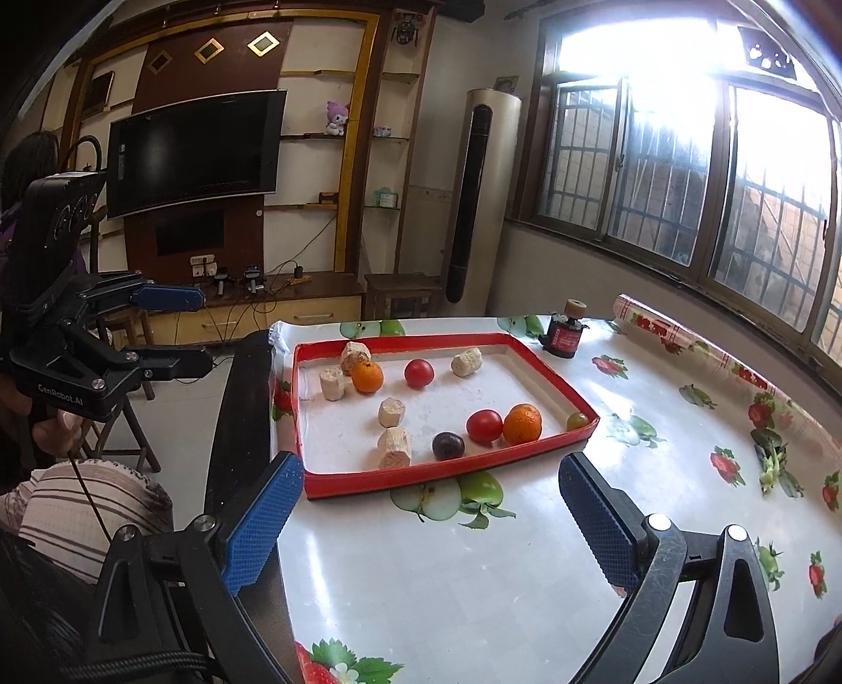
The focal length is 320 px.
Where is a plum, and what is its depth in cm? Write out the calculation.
Position in the image: (448, 445)
Opposite edges: (432, 448), (464, 442)
Size in the image = √((464 - 432)² + (448 - 442)²) = 33 px
Actual size ≈ 2.8 cm
Depth = focal length · actual size / size in the image = 320 · 2.8 / 33 = 27.2 cm
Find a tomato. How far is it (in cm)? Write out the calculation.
Position in the image: (484, 425)
Opposite edges: (474, 413), (495, 440)
Size in the image = √((495 - 474)² + (440 - 413)²) = 34 px
Actual size ≈ 3.2 cm
Depth = focal length · actual size / size in the image = 320 · 3.2 / 34 = 30.1 cm
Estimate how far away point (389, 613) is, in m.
0.155
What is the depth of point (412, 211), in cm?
210.9
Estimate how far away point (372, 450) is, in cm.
27.5
